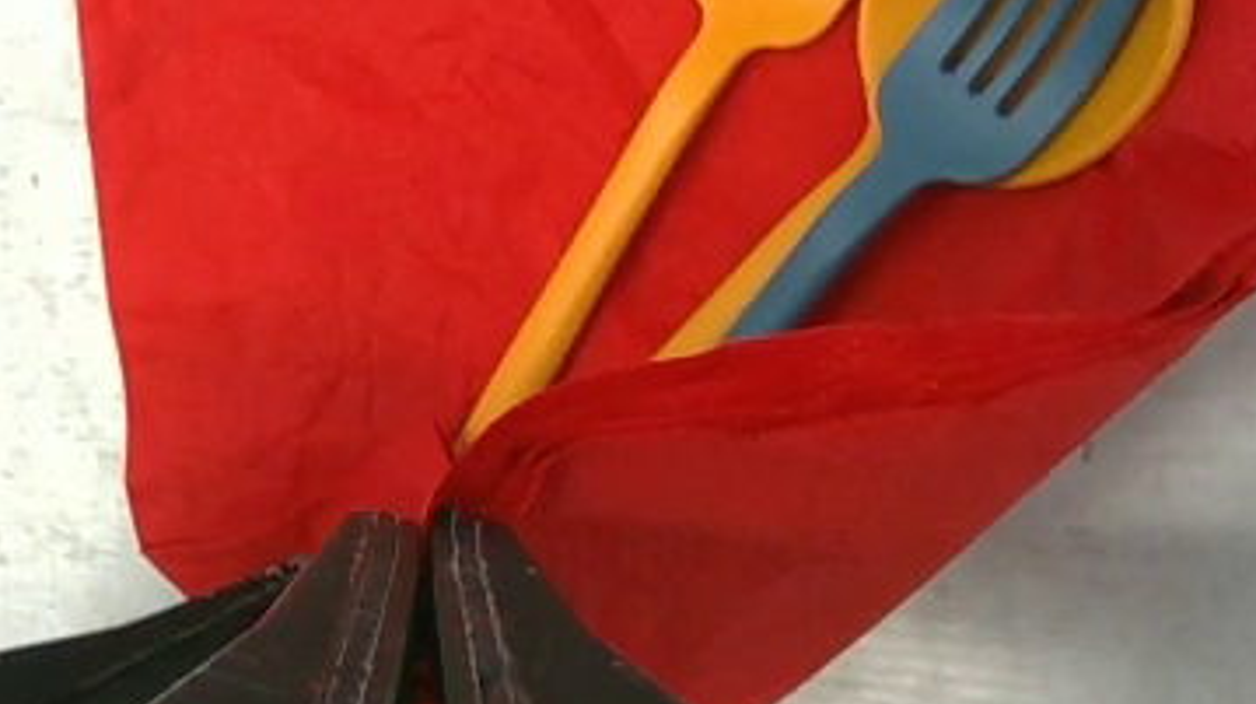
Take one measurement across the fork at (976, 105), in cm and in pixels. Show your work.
Physical size ≈ 2.2 cm
Edges: (900, 53), (1039, 148)
Apparent size = √((1039 − 900)² + (148 − 53)²) = 168 px
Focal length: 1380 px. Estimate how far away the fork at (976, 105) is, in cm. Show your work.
Distance = focal length × physical size ÷ apparent size = 1380 × 2.2 ÷ 168 = 18.1 cm
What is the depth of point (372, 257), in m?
0.236
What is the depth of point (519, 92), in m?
0.219
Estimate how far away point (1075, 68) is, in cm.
17.6
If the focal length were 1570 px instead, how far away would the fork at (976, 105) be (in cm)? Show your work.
Distance = focal length × physical size ÷ apparent size = 1570 × 2.2 ÷ 168 = 20.6 cm
